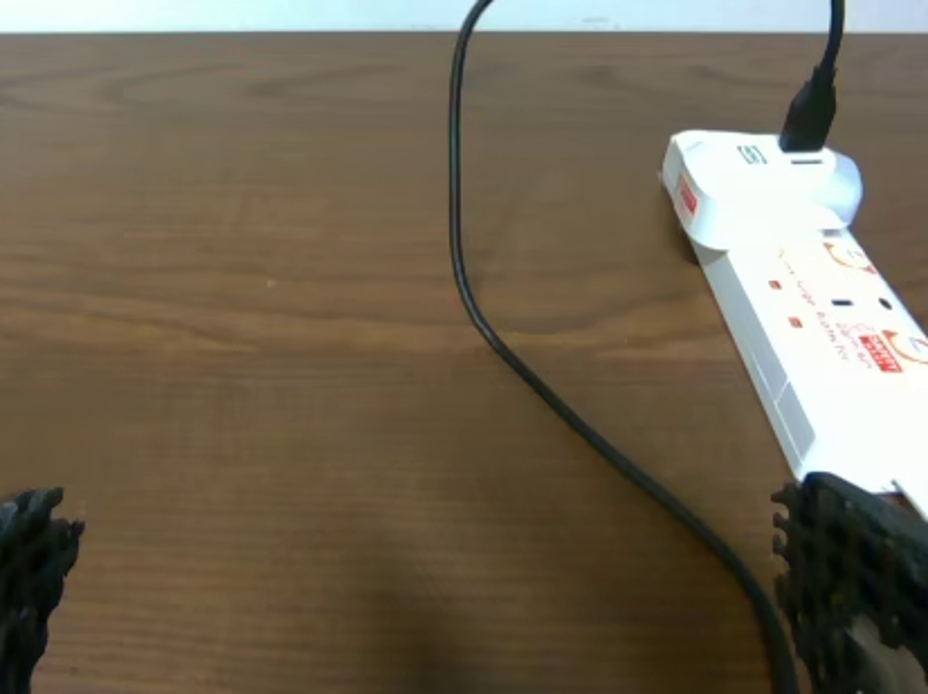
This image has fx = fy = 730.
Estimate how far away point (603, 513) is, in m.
0.240
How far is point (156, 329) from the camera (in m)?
0.315
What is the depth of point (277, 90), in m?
0.487
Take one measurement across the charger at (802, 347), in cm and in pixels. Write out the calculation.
Real size ≈ 6.2 cm
Endpoints: (750, 375), (898, 298)
Size in pixels = sqrt((898 - 750)^2 + (375 - 298)^2) = 167 px
